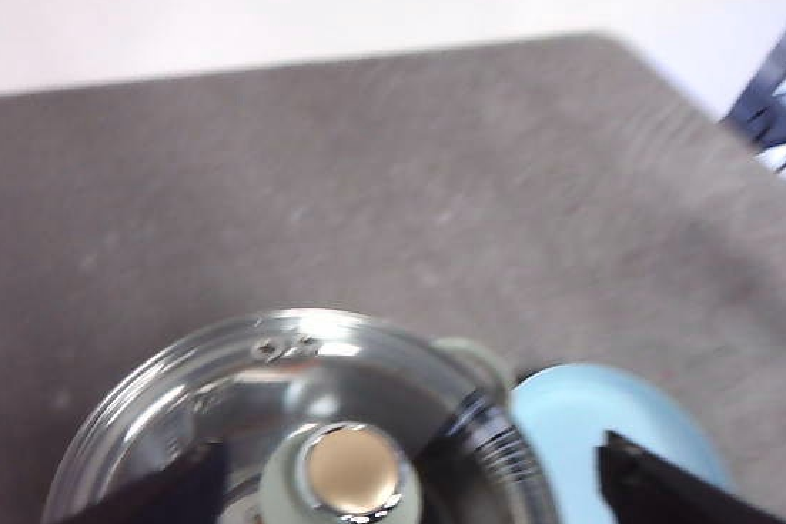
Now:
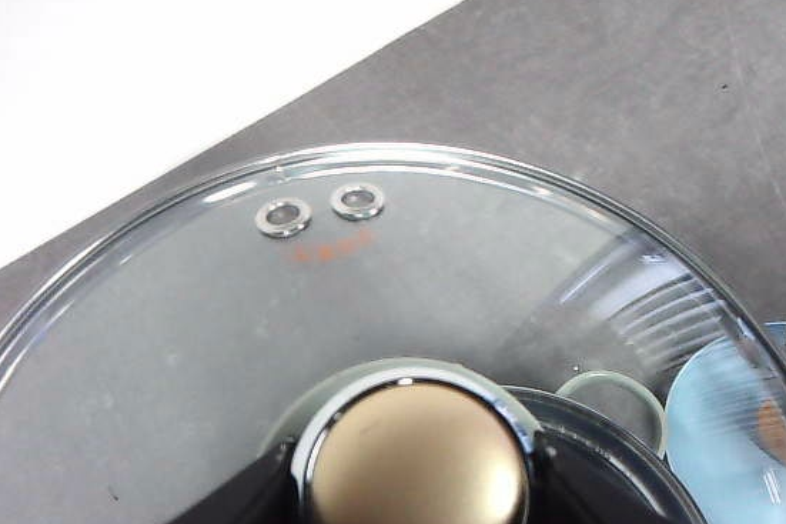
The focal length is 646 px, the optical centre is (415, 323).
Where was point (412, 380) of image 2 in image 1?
moved
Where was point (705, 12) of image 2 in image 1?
[560, 133]
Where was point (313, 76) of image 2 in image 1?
[207, 59]
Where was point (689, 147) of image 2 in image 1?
[535, 225]
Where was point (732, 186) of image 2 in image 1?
[565, 263]
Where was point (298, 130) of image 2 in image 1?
[178, 100]
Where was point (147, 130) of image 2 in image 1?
[13, 33]
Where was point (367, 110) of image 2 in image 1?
[254, 106]
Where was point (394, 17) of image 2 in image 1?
[301, 40]
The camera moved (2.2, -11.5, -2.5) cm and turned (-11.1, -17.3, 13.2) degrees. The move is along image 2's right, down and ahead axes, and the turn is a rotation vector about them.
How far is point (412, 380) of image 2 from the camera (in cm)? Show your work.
In image 1: it moved, so can't triangulate
Depth by eye ≈ 11.0 cm
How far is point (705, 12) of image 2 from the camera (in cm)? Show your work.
In image 1: (560, 133)
Lens distortion: small
With the camera's turn undone = (560, 133) rotated by (11.1, 17.3, -13.2) degrees = (734, -107)
Parallax in y = -107 - 12 = -119 px
Pixels from centre = -107 - 323 = -430 px
Depth = (focal length × move down - pixels from centre × move ahead) / parallax = (646 × (-11.5) - (-430) × (-2.5)) / (-119) = (-7429 - 1075) / (-119) = -8504 / (-119) = 71.5 cm
